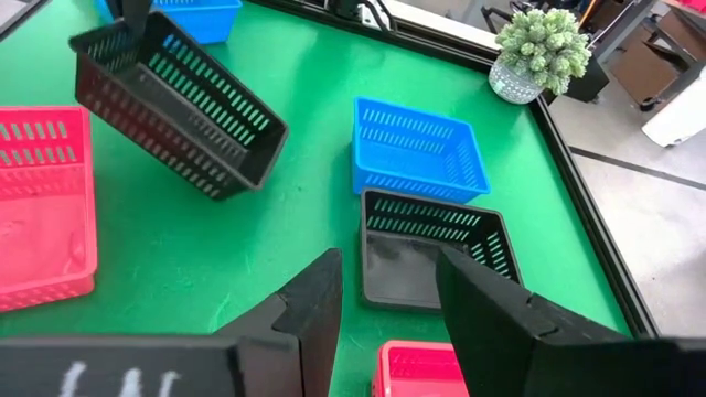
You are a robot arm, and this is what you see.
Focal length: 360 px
**Question:** What is the projected distance from the fingertips to the black basket at [158, 88] along the approach direction, in cm? Roughly is fine. Use a full sentence.
**Answer:** The along-axis distance from the fingertips to the black basket at [158, 88] works out to 24cm.

**Question:** How far is the black basket at [158, 88] displaced vertically from the end effector's aim, in the end effector frame, in cm? Roughly is fine. Use a full sentence.
**Answer:** In the wrist view, the vertical jog that puts the tool tip in line with the black basket at [158, 88] is 4cm up.

**Question:** What is the fingertip distance to the red basket at [47, 203], in cm? Roughly is fine. Use a full sentence.
**Answer:** The distance separating the red basket at [47, 203] from the fingertips is 31cm.

**Question:** Measure the gap from the fingertips to the blue basket at [415, 147]. I need it in cm. Roughly is fine. Use a full sentence.
**Answer:** The blue basket at [415, 147] sits 36cm from the gripper's fingertips.

**Question:** Estimate the left/right move needed to align the gripper with the black basket at [158, 88]. I need it in cm. Roughly is fine. Use a full sentence.
**Answer:** To be in line with the black basket at [158, 88], the fingertips should slide 19cm left.

